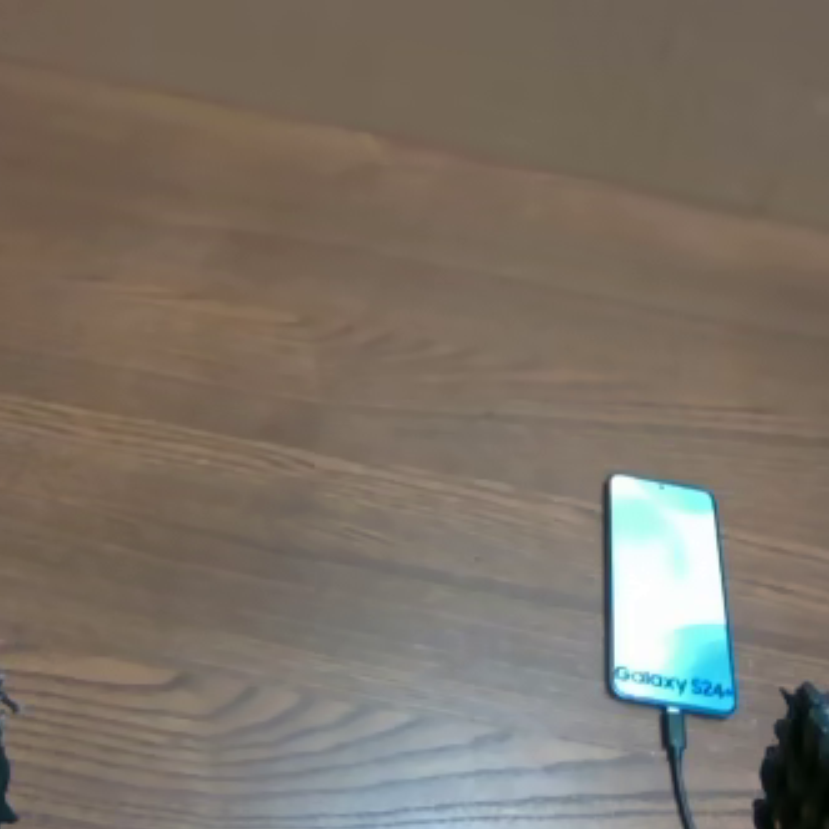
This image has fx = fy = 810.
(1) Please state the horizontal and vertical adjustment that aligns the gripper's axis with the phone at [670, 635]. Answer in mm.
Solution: Right 165 mm, down 242 mm.
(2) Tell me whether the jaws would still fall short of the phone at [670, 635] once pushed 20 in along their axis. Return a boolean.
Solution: False
